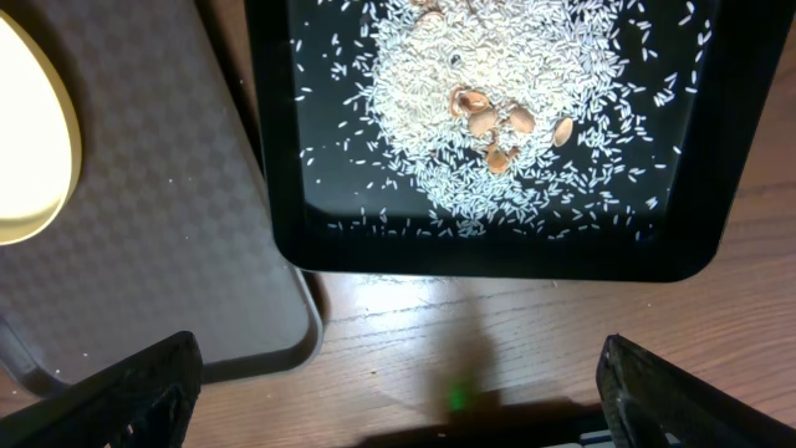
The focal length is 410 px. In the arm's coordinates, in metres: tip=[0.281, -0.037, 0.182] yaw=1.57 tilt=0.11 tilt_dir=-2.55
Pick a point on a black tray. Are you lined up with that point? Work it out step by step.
Black tray: pixel (709, 125)
Spot straight below the gripper: (412, 179)
Offset right in the image ≈ 0.177 m
Offset up in the image ≈ 0.041 m
Image right, in the arm's axes = (cos(yaw), sin(yaw)) = (cos(1.57), sin(1.57)) = (0.001, 1.000)
Image up, in the arm's axes = (-sin(yaw), cos(yaw)) = (-1.000, 0.001)
Move = offset right × image right + offset up × image up = 0.177 × (0.001, 1.000) + 0.041 × (-1.000, 0.001) = (-0.041, 0.177) m
Target = tip + move = (0.281, -0.037) + (-0.041, 0.177) = (0.240, 0.140) m
Length of the move = √((-0.041)² + 0.177²) = 0.182 m
Lined up (within 0.02 m)? 0.182 ≥ 0.02, so no
